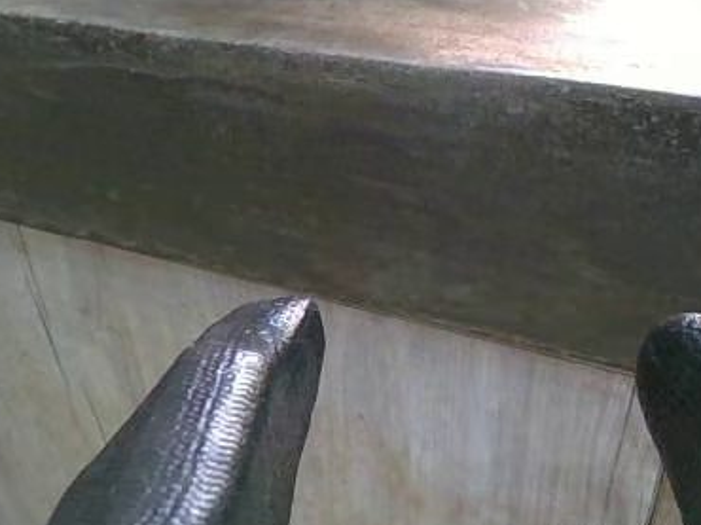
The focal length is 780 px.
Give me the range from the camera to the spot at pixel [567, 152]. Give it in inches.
6.8in.
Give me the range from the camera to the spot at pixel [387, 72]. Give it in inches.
7.2in.
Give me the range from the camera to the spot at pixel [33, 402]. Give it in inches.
16.4in.
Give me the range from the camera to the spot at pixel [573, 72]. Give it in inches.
6.6in.
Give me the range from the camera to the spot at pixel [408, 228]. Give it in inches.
8.1in.
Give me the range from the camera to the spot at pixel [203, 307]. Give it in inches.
11.9in.
